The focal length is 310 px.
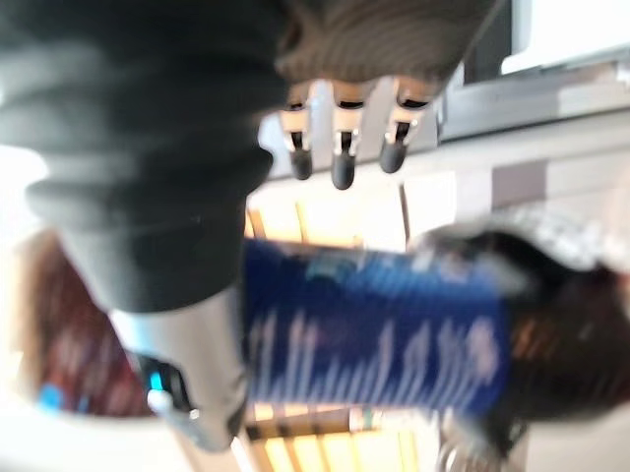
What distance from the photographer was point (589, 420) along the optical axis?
127 mm

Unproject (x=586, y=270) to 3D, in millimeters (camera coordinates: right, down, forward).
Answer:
(118, 8, 128)

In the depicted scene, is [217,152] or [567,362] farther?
[567,362]

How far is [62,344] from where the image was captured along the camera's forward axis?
0.373 feet

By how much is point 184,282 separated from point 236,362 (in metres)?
0.04

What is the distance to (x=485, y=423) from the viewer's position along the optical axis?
132mm

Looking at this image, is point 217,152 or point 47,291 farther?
point 47,291

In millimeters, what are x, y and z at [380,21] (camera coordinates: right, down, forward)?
(17, -50, 67)

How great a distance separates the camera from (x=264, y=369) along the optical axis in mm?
117

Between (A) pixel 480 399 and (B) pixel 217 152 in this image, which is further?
(A) pixel 480 399

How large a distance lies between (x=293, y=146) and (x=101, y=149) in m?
0.14

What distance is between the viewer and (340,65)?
82 mm

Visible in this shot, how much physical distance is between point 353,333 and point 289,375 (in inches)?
1.14

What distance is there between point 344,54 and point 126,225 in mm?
64

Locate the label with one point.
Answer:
[374,325]

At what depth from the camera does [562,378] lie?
12.0cm

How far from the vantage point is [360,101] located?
0.504ft

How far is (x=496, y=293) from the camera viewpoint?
0.410 feet
